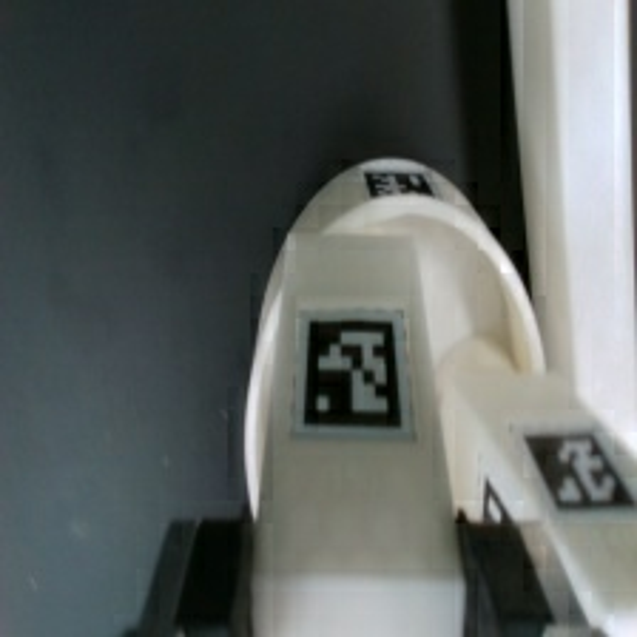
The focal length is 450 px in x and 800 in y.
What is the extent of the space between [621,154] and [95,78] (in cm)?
16.8

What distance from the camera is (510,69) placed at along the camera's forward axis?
0.155 m

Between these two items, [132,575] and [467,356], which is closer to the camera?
[467,356]

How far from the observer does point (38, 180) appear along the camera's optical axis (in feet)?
0.526

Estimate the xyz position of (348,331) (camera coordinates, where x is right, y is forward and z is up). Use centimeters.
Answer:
(0.5, 8.9, -0.2)

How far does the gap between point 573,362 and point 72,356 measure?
182 millimetres

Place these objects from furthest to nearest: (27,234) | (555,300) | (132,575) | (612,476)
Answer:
(132,575), (27,234), (555,300), (612,476)

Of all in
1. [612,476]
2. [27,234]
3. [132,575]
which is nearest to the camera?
[612,476]

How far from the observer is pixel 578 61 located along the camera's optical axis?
0.416ft

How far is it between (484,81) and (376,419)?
0.108 m

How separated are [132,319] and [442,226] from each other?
117mm

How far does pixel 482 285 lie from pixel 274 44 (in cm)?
8.7

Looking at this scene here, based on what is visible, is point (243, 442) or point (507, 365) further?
point (243, 442)

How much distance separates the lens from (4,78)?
152 mm

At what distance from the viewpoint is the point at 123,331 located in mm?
174

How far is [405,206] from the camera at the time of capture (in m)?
0.123

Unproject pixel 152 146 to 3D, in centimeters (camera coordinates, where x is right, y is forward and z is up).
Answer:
(-6.0, 15.9, 3.3)

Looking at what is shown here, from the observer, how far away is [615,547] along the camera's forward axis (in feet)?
0.331

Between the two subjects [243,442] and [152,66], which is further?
[243,442]

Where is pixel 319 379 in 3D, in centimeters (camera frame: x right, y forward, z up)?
(-0.1, 8.3, -0.7)

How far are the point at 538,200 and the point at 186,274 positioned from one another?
0.123m

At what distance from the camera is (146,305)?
6.76 inches

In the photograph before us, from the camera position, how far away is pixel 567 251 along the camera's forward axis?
0.456 ft
